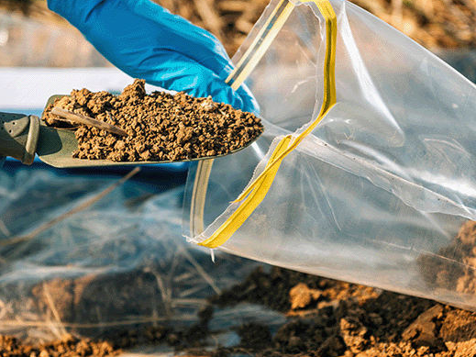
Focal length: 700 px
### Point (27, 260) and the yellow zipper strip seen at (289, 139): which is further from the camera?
It would be point (27, 260).

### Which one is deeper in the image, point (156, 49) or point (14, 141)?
Point (156, 49), by depth.

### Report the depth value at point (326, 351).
It's about 0.527 m away.

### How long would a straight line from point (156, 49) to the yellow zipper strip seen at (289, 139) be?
0.163 m

